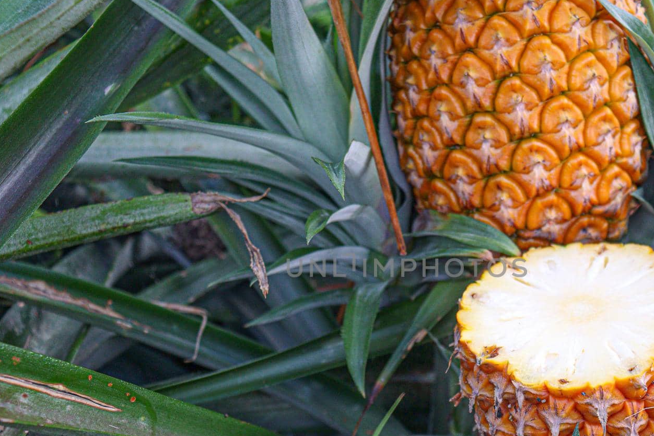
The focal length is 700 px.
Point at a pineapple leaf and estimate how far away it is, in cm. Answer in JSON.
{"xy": [290, 361], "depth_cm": 38.3}
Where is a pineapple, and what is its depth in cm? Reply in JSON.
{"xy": [584, 358], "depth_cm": 30.1}
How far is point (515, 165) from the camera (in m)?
0.37
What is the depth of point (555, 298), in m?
0.34
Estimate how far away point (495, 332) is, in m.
0.32
